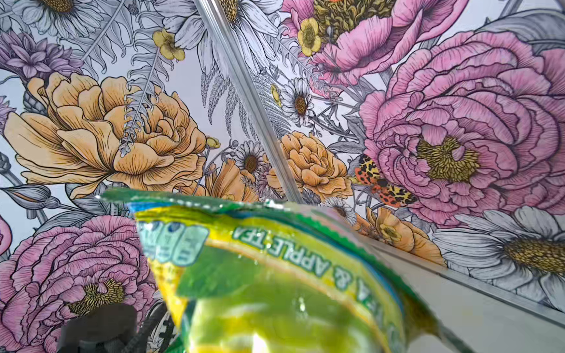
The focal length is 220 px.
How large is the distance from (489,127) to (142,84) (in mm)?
662

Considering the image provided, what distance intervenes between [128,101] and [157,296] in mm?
479

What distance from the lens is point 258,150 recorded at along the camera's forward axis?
2.423 feet

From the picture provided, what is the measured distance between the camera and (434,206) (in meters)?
0.48

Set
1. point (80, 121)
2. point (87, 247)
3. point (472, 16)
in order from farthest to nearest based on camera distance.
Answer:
point (87, 247), point (80, 121), point (472, 16)

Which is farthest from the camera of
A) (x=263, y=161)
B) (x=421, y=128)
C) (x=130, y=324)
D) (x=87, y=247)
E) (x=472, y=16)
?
(x=263, y=161)

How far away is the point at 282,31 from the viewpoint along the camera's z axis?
49.2cm

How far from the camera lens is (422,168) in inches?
17.59

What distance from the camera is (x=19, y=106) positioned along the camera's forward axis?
0.39 metres

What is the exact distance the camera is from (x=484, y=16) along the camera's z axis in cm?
28.5

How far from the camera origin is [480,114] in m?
0.34

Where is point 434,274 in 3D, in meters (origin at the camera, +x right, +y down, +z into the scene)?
(0.380, 0.231, 0.540)

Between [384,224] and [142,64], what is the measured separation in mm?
717

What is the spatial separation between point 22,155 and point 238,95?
474 millimetres

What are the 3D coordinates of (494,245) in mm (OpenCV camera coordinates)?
(420, 128, 432)

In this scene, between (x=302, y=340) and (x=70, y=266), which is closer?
(x=302, y=340)

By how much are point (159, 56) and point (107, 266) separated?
18.86 inches

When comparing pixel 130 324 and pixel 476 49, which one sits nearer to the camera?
pixel 130 324

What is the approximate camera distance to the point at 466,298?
0.48 m

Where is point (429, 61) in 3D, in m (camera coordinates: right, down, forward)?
(0.222, -0.162, 0.344)

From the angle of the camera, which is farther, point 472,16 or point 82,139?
point 82,139

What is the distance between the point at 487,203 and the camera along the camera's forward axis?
0.40 meters

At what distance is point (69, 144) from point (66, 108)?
65 millimetres
